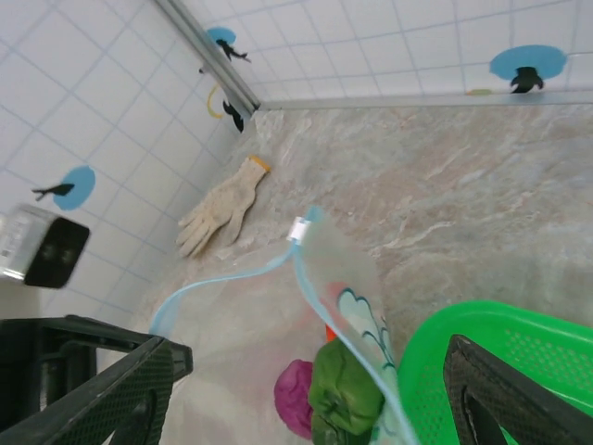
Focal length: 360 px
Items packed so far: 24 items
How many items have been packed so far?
24 items
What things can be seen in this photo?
There is a glove, a clear bag with a blue edge and colourful items, a green container, a marbled surface, white tiles with blue decorations, and parts of a gripper.
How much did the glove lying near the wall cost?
The photo doesn't show what the glove cost, so I can't tell.
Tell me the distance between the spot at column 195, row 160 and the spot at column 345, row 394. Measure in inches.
24.9 inches
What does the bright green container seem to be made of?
Plastic
